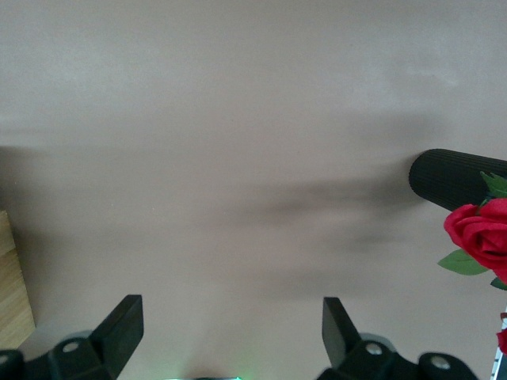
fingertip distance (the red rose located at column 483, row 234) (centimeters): 19.5
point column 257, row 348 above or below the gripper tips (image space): below
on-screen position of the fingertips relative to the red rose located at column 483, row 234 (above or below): below
